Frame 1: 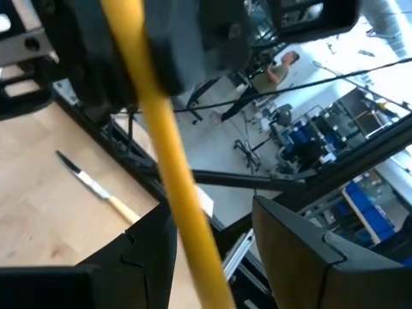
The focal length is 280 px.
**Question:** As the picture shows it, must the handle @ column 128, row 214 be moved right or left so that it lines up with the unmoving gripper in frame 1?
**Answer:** right

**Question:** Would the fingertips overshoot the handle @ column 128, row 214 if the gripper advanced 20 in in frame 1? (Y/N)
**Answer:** Y

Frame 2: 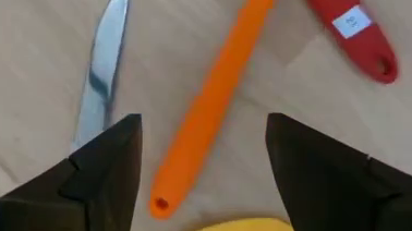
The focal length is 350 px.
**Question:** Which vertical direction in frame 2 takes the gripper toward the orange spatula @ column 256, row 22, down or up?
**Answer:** up

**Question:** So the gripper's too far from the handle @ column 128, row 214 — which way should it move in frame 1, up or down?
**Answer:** down

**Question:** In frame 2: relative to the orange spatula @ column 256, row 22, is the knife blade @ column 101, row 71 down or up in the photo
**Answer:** down

